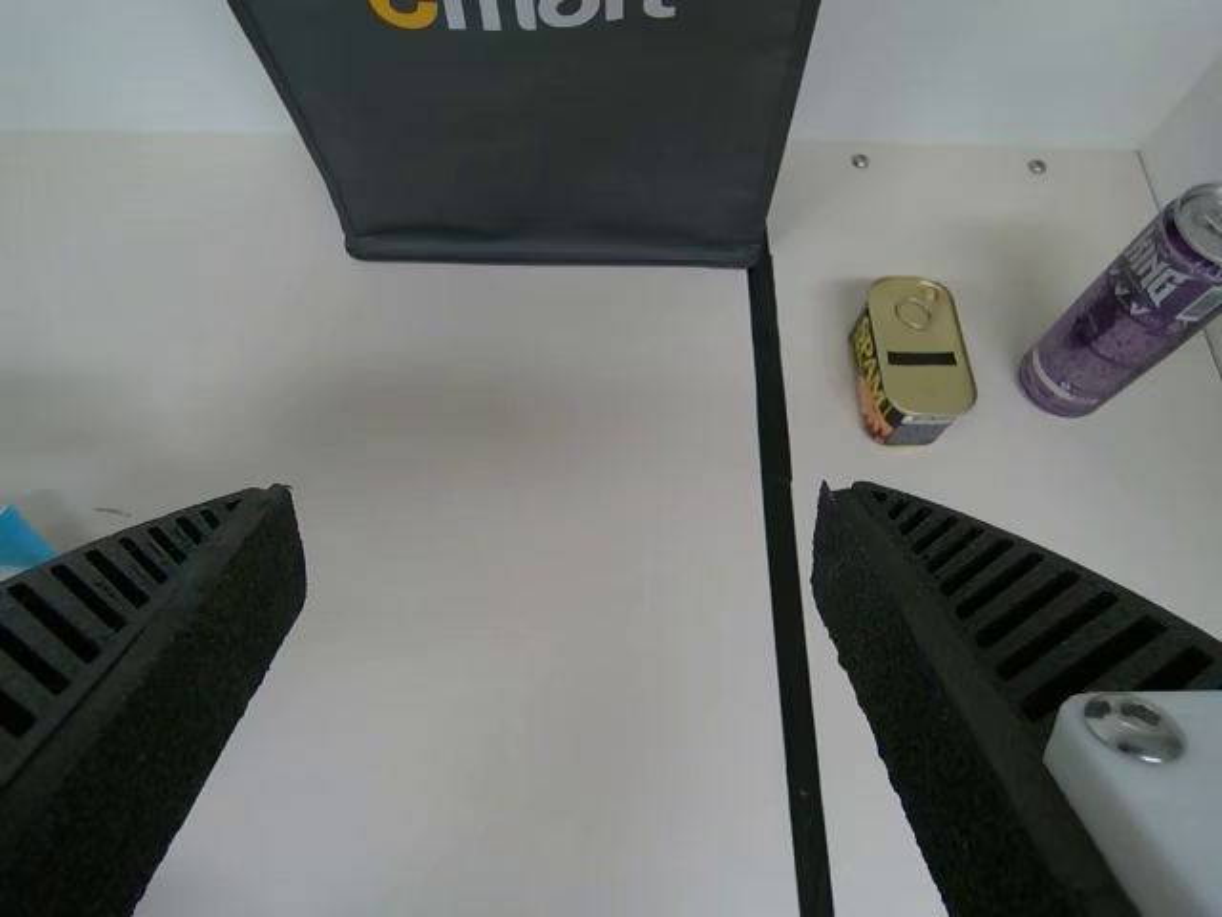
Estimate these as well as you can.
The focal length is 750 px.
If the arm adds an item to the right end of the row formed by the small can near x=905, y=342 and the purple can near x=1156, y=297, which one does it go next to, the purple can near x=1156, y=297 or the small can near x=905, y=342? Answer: The purple can.
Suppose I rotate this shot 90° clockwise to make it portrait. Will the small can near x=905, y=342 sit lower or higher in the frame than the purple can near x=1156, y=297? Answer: Higher.
